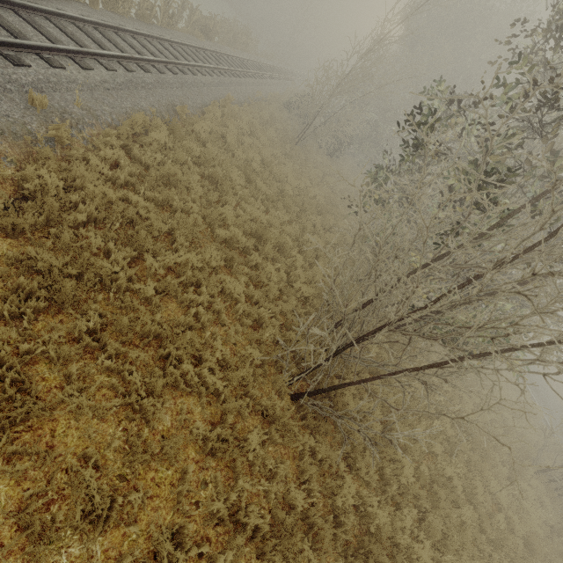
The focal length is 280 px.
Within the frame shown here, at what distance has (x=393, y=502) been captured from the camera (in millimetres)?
6566

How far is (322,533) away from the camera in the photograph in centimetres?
462

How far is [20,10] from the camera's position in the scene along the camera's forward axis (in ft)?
24.2

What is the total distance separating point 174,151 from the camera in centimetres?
899

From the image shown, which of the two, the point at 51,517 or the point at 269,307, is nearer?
the point at 51,517

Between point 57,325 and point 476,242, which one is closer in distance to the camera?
point 57,325

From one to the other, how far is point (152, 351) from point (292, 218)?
8411mm

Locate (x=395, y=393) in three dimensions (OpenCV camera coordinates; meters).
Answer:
(3.41, 3.36, 8.44)

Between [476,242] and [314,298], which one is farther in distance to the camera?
[314,298]

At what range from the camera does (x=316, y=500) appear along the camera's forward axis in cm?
495

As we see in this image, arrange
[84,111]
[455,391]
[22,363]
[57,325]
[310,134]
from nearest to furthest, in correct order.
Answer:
[22,363], [57,325], [84,111], [455,391], [310,134]

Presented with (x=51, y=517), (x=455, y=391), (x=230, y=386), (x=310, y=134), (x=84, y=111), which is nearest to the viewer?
(x=51, y=517)

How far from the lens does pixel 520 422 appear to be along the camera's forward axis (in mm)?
14109

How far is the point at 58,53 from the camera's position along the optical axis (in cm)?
730

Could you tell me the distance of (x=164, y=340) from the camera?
505 centimetres

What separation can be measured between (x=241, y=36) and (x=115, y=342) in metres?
31.8

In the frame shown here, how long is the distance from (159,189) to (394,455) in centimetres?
860

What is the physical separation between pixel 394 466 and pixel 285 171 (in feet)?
42.1

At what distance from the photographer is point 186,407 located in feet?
16.1

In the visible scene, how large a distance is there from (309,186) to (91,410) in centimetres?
1480

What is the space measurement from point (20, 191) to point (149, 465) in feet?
16.9

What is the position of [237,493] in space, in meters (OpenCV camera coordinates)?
(-0.67, 3.26, 4.34)

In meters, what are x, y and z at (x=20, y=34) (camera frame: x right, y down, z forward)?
(-6.31, -5.97, 6.81)
